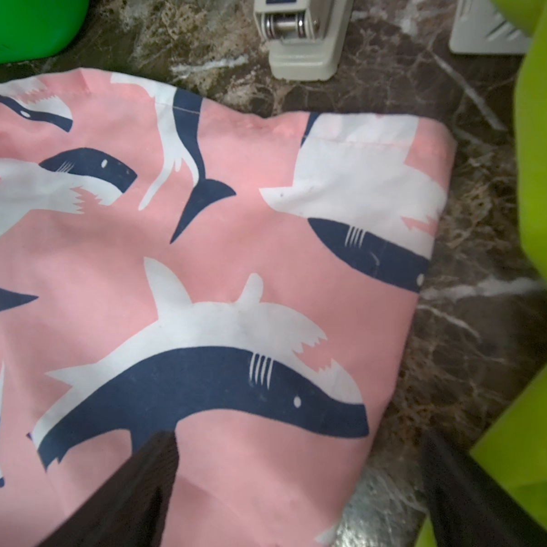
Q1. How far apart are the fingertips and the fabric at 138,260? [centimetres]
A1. 10.9

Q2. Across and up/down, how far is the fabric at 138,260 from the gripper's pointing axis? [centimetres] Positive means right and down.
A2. [-7.7, -2.7]

